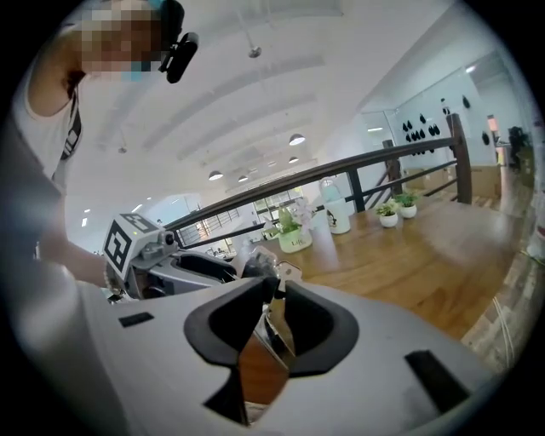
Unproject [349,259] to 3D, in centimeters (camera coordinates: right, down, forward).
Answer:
(21.0, 12.3, 31.1)

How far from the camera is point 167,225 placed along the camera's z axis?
2.910 feet

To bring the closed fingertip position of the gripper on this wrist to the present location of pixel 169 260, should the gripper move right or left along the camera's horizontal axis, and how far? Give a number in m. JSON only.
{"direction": "left", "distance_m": 0.145}

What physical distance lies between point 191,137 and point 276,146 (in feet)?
10.68

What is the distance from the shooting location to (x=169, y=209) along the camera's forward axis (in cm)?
454.8

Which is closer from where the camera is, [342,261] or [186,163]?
[342,261]

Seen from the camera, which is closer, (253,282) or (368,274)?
(253,282)

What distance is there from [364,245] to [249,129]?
5.02m

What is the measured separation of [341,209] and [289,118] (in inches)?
193.68

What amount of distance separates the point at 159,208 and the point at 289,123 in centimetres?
611.6

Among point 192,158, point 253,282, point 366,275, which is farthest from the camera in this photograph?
point 192,158

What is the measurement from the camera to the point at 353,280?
0.24 m

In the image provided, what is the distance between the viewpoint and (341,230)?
45.6cm

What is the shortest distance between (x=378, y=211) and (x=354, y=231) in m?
0.12

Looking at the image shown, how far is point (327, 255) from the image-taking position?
367 millimetres

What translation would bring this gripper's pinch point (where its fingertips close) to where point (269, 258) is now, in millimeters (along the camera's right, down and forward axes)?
(4, -11, 13)

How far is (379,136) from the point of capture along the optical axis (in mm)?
2858

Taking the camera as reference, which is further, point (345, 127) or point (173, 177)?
point (173, 177)

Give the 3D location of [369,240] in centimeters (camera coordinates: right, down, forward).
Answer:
(30.6, 8.2, 34.8)

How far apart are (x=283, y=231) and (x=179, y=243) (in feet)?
3.27

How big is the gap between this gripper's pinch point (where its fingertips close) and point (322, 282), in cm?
23.5

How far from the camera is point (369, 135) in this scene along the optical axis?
2.79m

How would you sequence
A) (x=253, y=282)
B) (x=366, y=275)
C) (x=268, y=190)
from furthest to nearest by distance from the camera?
(x=268, y=190) > (x=366, y=275) > (x=253, y=282)

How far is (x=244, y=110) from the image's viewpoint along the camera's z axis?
3171 mm

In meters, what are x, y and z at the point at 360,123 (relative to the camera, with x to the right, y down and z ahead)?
(2.298, -2.406, 2.541)

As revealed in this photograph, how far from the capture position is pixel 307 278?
30.5 cm

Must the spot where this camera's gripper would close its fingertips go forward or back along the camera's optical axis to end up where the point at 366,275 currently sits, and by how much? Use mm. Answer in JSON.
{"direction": "forward", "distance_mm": 127}
